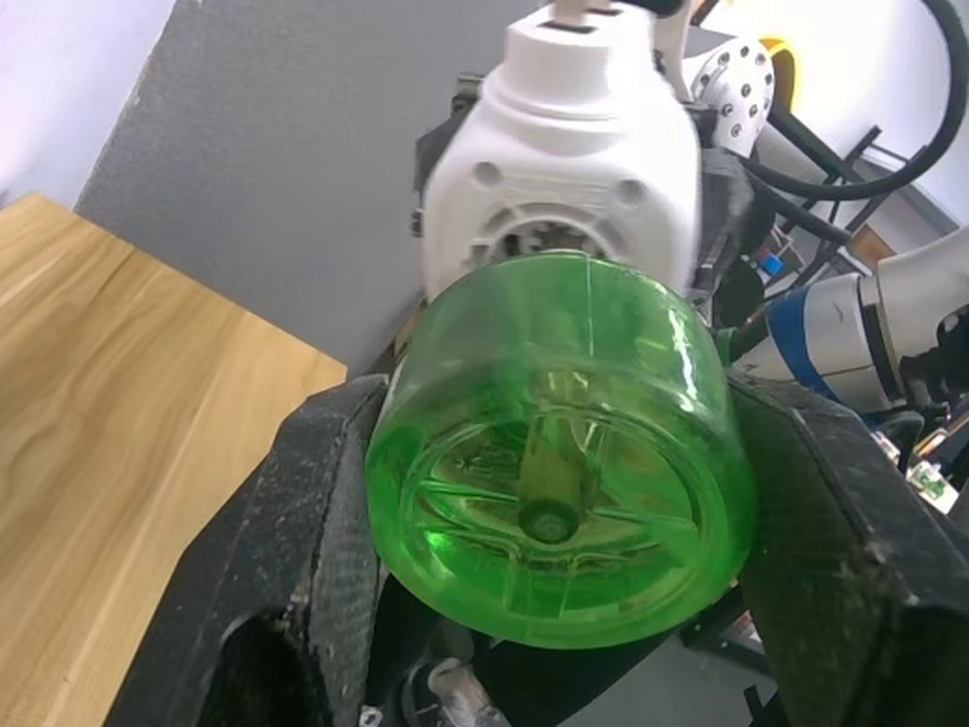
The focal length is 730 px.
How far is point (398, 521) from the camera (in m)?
0.086
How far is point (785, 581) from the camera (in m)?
0.075
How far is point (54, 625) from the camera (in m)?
0.323
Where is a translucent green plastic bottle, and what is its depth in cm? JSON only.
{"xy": [560, 491], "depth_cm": 8.3}
